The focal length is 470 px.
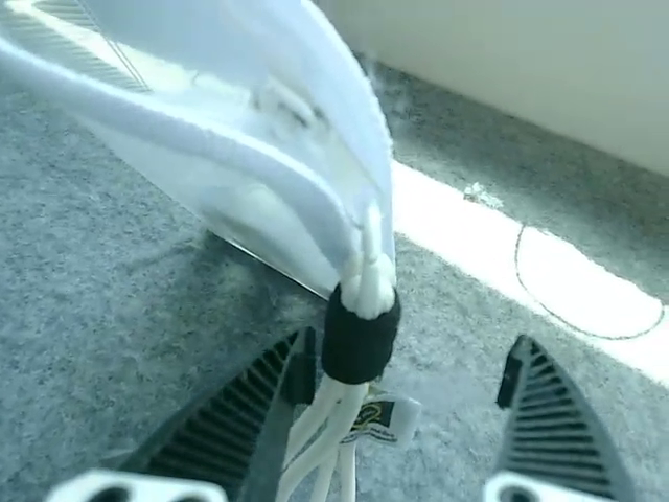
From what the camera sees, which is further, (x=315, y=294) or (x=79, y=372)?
(x=315, y=294)

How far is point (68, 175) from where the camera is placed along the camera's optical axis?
0.320m

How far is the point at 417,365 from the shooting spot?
24.9 centimetres

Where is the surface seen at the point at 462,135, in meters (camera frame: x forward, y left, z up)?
(0.400, -0.098, 0.098)

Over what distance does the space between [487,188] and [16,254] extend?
0.312 m

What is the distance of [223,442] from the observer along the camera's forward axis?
8.6 centimetres

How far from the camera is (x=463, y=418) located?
0.232m

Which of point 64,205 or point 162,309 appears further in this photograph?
point 64,205

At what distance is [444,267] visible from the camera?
0.298m

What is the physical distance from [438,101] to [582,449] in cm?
39.4

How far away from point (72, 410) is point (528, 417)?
8.14 inches

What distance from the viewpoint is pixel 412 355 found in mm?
253

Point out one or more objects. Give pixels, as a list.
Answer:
- small tag (384, 417)

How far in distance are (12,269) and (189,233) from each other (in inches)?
3.81

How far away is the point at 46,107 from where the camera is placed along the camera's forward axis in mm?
368

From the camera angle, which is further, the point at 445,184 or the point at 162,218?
the point at 445,184

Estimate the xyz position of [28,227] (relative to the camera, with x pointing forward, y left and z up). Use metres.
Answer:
(0.286, 0.193, 0.015)

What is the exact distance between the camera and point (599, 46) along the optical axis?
0.367 metres
